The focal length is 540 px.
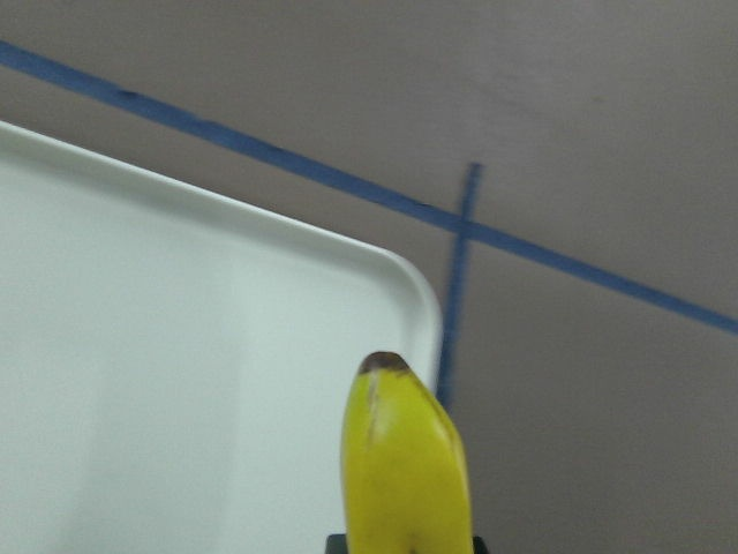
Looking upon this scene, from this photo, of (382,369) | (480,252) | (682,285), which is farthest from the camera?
(682,285)

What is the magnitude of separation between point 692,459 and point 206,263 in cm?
29.7

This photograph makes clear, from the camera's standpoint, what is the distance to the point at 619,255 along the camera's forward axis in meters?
0.315

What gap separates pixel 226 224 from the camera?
0.764 feet

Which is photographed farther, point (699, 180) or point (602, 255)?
point (699, 180)

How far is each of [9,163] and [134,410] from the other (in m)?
0.108

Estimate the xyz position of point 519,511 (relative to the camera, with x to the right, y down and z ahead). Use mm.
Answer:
(76, 117, 270)

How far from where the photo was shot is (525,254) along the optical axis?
291 mm

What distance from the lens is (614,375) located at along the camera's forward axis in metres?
0.303

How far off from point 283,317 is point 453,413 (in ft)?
0.319

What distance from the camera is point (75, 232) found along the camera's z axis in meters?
0.213

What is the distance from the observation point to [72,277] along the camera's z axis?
211 millimetres

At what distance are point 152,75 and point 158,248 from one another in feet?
0.250

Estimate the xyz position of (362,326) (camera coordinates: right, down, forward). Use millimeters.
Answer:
(-3, 21, 251)

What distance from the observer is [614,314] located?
12.12 inches

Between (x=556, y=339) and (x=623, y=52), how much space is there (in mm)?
189

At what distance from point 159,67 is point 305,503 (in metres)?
0.200

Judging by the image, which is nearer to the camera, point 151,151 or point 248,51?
point 151,151

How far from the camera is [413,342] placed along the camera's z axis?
25.8 centimetres

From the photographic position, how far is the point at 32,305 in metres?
0.205

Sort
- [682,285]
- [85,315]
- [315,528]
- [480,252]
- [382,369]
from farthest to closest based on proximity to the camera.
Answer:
1. [682,285]
2. [480,252]
3. [315,528]
4. [85,315]
5. [382,369]

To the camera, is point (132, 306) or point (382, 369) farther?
point (132, 306)

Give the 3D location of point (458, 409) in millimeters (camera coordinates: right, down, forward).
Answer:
(44, 64, 265)
